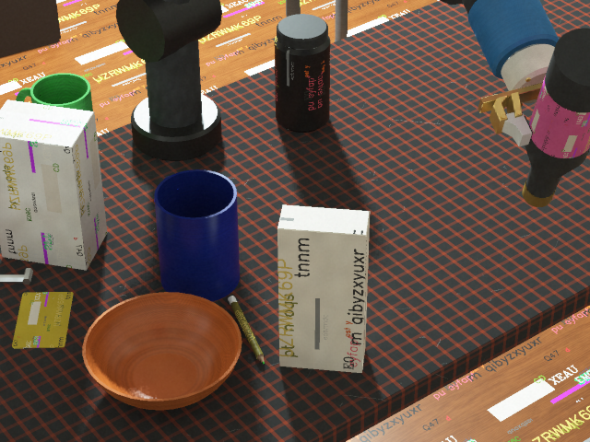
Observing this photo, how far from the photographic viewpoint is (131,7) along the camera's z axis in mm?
1653

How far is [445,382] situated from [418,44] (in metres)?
0.614

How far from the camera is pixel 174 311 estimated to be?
4.915 feet

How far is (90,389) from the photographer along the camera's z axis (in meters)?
1.453

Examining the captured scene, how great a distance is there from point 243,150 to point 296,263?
0.404 meters

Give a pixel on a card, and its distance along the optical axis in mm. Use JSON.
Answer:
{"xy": [42, 319], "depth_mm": 1531}

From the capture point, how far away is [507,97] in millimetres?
1345

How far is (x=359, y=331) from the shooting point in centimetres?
143.3

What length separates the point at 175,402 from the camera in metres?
1.382

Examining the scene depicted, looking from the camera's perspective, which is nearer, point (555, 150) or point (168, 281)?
point (555, 150)

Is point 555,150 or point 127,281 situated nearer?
point 555,150

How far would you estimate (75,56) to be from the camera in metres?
3.290

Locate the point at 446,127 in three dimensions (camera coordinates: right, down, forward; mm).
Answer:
(186, -115, 1805)

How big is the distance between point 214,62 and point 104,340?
73.32 inches

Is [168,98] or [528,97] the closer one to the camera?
[528,97]

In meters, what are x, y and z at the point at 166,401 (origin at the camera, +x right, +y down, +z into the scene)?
(-0.120, 0.168, 1.376)

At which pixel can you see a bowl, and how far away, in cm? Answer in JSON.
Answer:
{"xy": [162, 350], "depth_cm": 148.9}

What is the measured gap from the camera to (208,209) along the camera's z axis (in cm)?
157.6

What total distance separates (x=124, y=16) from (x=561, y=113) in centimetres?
59.9
